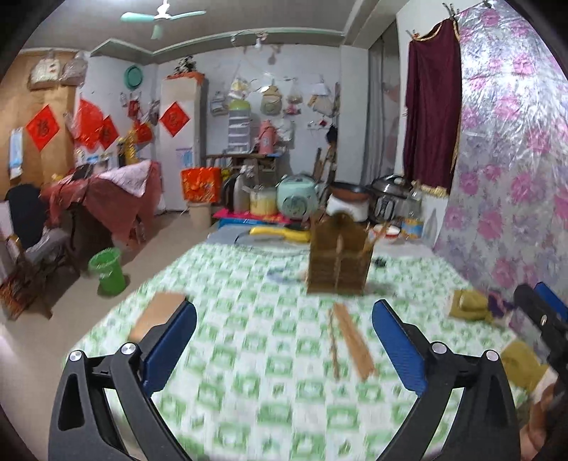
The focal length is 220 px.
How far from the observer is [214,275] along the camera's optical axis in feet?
1.910

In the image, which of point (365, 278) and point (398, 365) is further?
point (365, 278)

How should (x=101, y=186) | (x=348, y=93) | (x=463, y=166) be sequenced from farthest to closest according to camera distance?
(x=348, y=93) > (x=101, y=186) > (x=463, y=166)

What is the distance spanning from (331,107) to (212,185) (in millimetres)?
1624

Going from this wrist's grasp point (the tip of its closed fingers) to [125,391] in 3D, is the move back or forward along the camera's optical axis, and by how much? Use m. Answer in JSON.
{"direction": "back", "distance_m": 0.089}

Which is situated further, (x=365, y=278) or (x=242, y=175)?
(x=242, y=175)

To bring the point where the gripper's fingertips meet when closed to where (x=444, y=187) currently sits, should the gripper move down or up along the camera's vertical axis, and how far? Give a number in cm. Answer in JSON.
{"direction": "up", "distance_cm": 26.6}

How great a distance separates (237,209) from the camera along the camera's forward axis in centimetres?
123.4

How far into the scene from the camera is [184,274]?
0.571 meters

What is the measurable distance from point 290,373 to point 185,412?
0.569 feet

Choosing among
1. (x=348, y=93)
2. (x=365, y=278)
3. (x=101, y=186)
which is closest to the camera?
(x=365, y=278)

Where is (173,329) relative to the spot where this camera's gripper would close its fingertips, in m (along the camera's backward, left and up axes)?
(0.049, 0.049, -0.004)

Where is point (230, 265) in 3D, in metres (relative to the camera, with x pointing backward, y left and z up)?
(-0.644, 0.165, -0.072)

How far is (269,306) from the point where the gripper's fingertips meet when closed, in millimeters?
354

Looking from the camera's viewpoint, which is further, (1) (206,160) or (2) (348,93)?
(1) (206,160)

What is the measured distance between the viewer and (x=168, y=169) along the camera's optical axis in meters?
2.356

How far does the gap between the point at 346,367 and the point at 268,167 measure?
2234 millimetres

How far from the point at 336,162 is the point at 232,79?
167.0 cm

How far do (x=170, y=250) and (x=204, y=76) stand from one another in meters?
2.092

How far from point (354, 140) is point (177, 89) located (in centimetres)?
217.0

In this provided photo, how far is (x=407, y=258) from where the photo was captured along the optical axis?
0.719 m

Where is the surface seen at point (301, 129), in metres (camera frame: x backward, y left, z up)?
(-2.345, -0.190, 1.332)

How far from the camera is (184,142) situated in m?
2.181

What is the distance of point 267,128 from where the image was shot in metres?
2.040

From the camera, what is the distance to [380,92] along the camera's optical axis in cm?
191.4

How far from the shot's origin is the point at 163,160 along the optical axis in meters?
2.303

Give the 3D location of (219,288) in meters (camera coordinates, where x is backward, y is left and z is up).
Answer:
(-0.521, 0.164, -0.118)
